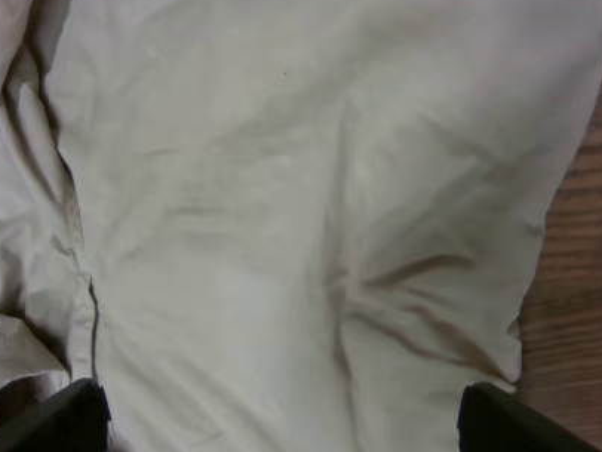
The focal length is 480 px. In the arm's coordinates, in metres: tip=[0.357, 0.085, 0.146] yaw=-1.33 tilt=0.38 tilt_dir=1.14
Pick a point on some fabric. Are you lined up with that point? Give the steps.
Fabric: at (212, 165)
Spot straight below the gripper: (376, 243)
Gap right in the picture ≈ -0.090 m
Gap up in the picture ≈ 0.036 m
Picture right, in the arm's axes = (cos(yaw), sin(yaw)) = (cos(-1.33), sin(-1.33)) = (0.238, -0.971)
Picture up, in the arm's axes = (-sin(yaw), cos(yaw)) = (0.971, 0.238)
Move = gap right × picture right + gap up × picture up = -0.090 × (0.238, -0.971) + 0.036 × (0.971, 0.238) = (0.014, 0.096) m
Target = tip + move = (0.357, 0.085) + (0.014, 0.096) = (0.371, 0.181) m
Length of the move = √(0.014² + 0.096²) = 0.097 m
Lined up (within 0.02 m)? 0.097 ≥ 0.02, so no
